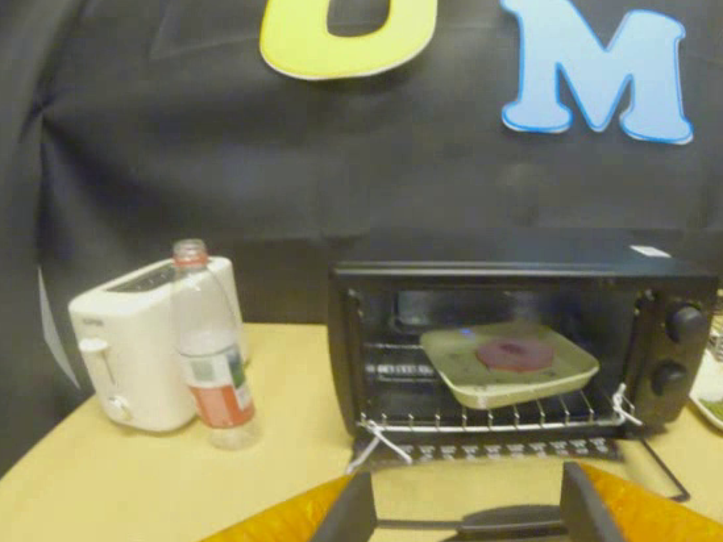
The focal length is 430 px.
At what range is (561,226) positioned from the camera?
2.147 ft

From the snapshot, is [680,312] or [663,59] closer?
[680,312]

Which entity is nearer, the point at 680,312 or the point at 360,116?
the point at 680,312

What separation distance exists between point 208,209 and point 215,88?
249mm

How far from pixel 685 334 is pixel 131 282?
0.621 m

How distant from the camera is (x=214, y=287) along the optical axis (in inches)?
15.64

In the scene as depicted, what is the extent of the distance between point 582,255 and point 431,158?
0.370 m

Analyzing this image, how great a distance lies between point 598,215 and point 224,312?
1.999ft

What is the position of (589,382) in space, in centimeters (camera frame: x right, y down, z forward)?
(23.2, 13.2, 37.5)

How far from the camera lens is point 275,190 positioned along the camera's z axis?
0.704 meters

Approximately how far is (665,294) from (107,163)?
927 mm

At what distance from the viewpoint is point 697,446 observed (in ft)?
0.969

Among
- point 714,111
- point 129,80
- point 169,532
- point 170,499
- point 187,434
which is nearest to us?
point 169,532

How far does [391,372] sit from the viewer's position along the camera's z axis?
0.459 metres

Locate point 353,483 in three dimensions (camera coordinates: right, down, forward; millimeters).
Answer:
(-6, 83, 129)

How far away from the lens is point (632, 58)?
1.818 ft

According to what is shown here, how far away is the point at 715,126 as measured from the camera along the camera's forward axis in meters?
0.539

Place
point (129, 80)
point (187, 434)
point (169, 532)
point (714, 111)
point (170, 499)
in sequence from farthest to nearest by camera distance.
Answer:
point (129, 80), point (714, 111), point (187, 434), point (170, 499), point (169, 532)

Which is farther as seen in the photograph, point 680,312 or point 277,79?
point 277,79

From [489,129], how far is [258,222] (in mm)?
430

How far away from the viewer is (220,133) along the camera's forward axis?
68.4 cm

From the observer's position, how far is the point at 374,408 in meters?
0.411

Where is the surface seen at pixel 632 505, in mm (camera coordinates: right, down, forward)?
(75, 79, 85)
